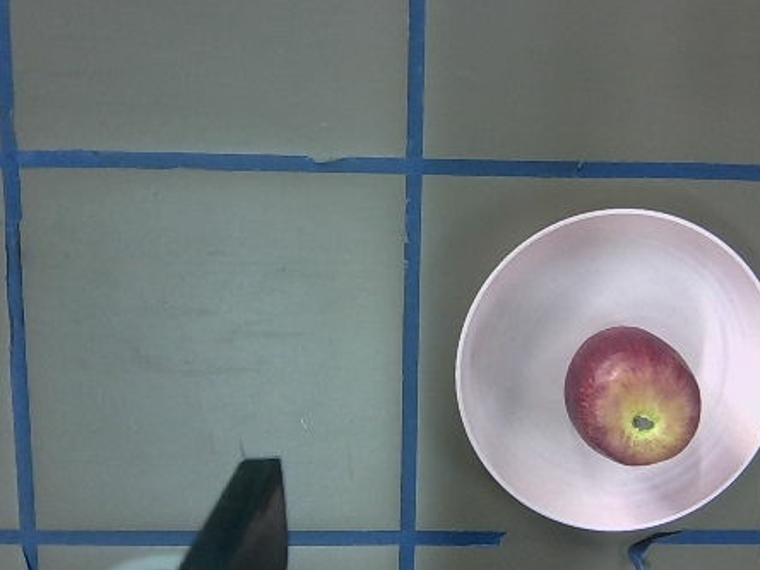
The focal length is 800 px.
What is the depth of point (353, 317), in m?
0.491
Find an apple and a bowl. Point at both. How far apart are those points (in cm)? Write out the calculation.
Apple: at (632, 389), depth: about 42.6 cm
Bowl: at (613, 267), depth: about 48.7 cm
Offset across the image: about 6.6 cm
Depth offset = 48.7 - 42.6 = 6.1 cm
Straight-line distance = sqrt(offset across the image^2 + depth offset^2) = sqrt(6.6^2 + 6.1^2) = 9.0 cm
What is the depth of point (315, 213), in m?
0.482
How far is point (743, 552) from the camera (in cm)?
52.4
